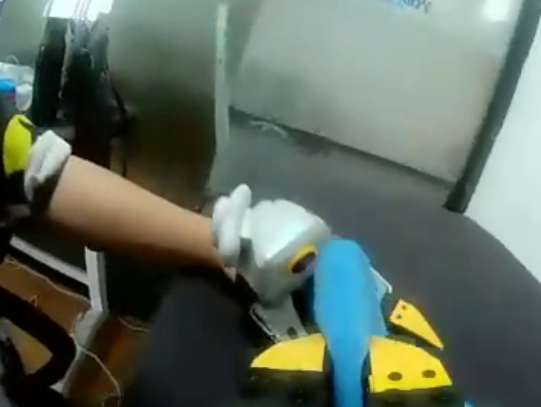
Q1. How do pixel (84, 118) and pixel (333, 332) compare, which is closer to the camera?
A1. Pixel (333, 332)

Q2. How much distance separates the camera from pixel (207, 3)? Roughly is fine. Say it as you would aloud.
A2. Seven hundred fifty-eight millimetres

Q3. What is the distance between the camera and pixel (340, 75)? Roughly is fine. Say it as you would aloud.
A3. Eight hundred fifteen millimetres

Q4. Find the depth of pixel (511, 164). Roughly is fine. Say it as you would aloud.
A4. Seven hundred four millimetres

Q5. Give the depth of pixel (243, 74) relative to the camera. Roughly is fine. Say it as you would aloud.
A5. Eight hundred thirty-nine millimetres

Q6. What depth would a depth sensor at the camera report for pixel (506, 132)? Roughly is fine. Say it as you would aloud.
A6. Seven hundred forty-two millimetres

